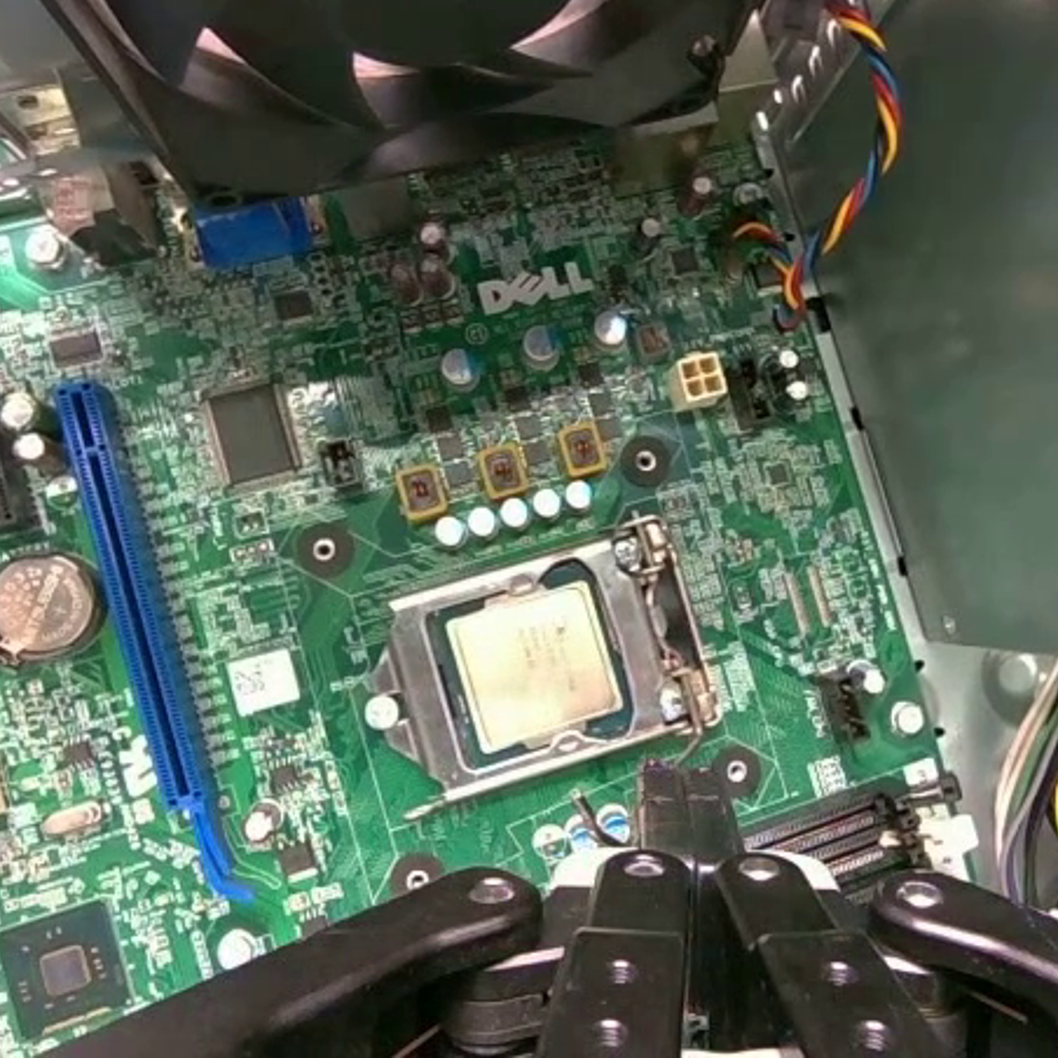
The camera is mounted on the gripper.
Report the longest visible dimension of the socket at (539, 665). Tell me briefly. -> Roughly 6.9 centimeters at its longest.
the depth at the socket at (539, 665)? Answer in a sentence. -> I'd say 20.3 centimeters.
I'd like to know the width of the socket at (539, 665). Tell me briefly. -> Something like 4.6 centimeters.
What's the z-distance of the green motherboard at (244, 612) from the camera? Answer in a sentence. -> It's 20.1 centimeters away.
